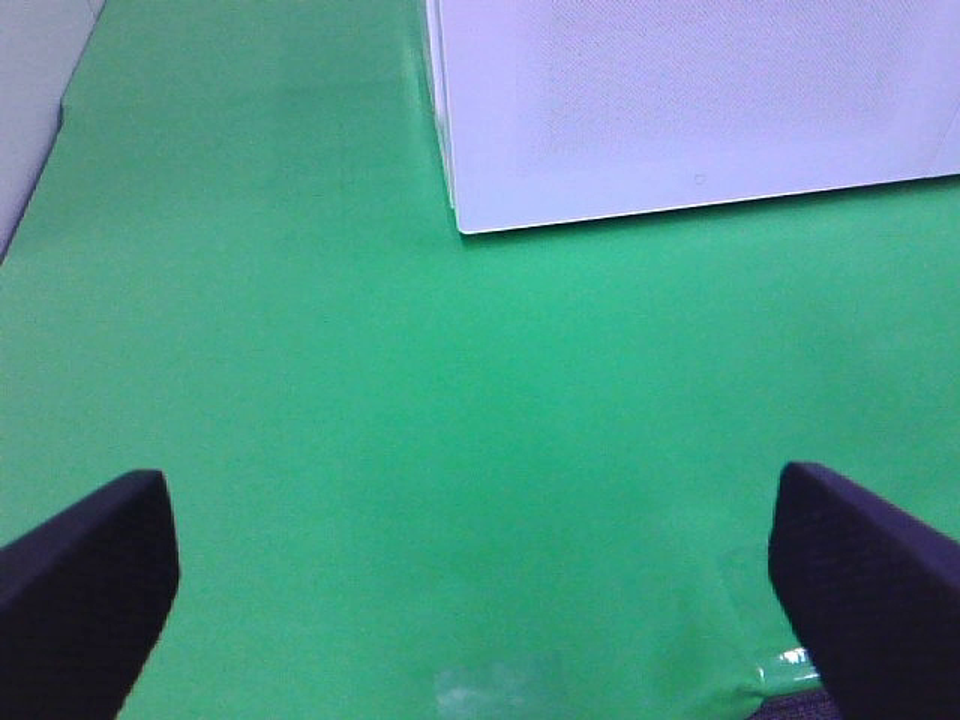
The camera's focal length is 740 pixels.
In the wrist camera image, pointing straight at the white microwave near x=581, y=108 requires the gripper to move up.
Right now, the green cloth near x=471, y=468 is 294 mm from the gripper tips.
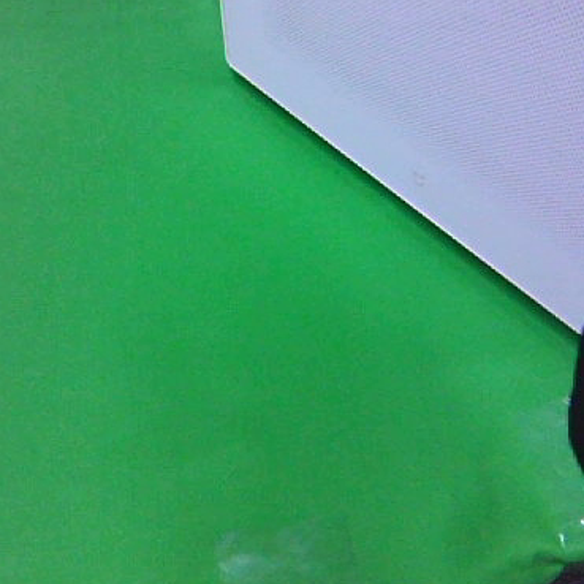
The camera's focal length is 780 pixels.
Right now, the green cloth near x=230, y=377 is 278 mm from the gripper tips.
